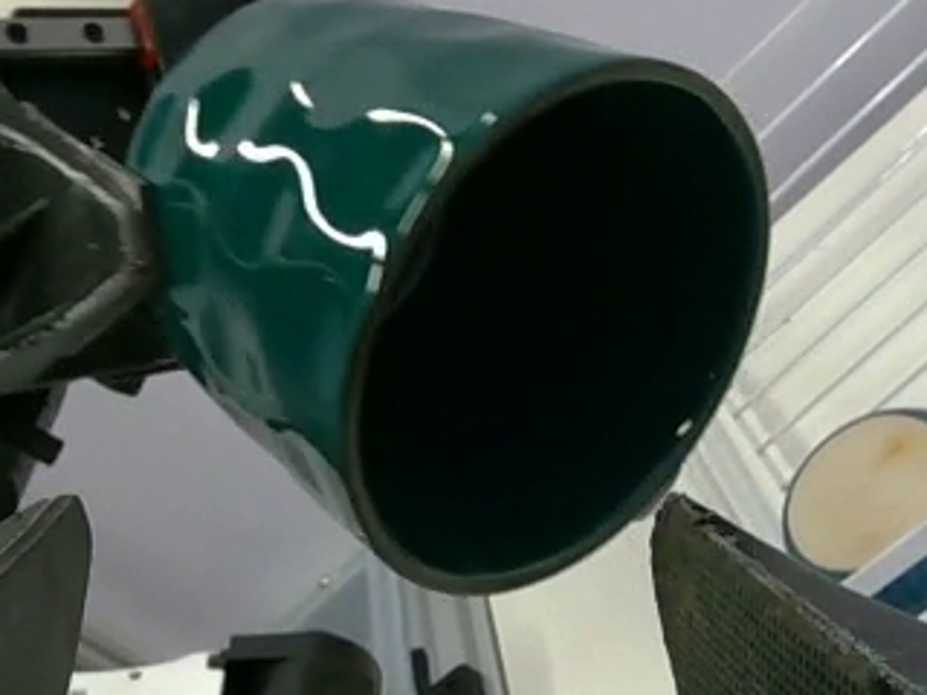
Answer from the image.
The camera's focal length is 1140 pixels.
Q1. Do I correct left or right to get aligned with the light blue cup at [887, 470]?
A1. right

Q2. Looking at the gripper, is the dark green mug at [462, 244] off to its left or its right?
A2. right

Q3. how far ahead along the gripper direction is the dark green mug at [462, 244]
[cm] Digits only.
A3. 7.4

Q4. How far must you still advance to be level with the light blue cup at [887, 470], in cm? Digits only.
A4. 13.6

